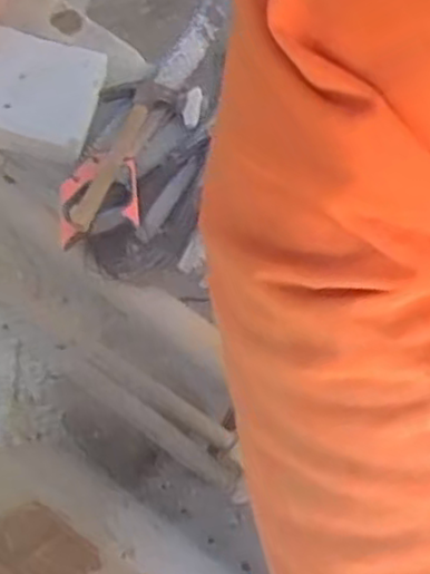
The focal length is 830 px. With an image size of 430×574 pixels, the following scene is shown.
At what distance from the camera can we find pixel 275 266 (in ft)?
0.727

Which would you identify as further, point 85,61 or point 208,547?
point 208,547

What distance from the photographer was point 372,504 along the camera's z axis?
8.77 inches

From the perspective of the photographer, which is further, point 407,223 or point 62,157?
point 62,157

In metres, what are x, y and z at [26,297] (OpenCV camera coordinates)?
(-0.430, 0.022, 1.892)

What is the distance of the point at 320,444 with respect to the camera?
22.8 centimetres

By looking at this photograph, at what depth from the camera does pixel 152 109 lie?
125.0 centimetres

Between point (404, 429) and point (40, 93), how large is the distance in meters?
1.083

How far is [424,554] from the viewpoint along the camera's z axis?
0.222 meters

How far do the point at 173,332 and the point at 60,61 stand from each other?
443 millimetres

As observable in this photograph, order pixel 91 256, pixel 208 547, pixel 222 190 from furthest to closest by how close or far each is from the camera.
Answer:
pixel 208 547
pixel 91 256
pixel 222 190

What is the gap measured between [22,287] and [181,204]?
0.800 m

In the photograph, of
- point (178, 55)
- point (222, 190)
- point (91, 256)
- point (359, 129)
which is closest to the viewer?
point (359, 129)

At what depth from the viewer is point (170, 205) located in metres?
1.222

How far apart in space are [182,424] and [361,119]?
206.8cm

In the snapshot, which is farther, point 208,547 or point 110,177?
point 208,547

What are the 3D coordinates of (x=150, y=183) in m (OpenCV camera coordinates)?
(-0.095, -0.156, 1.236)

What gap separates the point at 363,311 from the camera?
0.713ft

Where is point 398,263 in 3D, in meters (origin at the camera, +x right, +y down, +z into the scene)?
(0.045, -0.006, 0.211)

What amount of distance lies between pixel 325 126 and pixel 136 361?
2.008m

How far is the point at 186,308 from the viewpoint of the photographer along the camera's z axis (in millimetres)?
1227

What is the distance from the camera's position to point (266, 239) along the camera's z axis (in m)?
0.227

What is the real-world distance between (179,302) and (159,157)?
0.224 m
